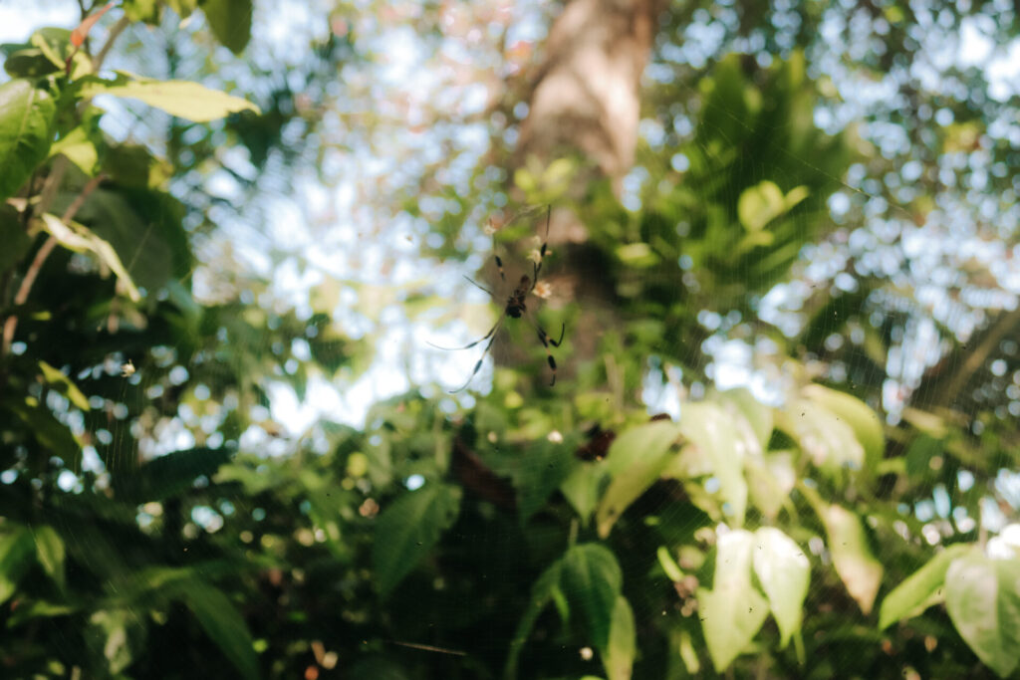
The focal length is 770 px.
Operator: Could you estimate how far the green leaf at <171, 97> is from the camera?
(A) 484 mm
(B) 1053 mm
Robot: A
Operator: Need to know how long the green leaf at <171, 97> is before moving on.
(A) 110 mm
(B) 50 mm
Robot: A
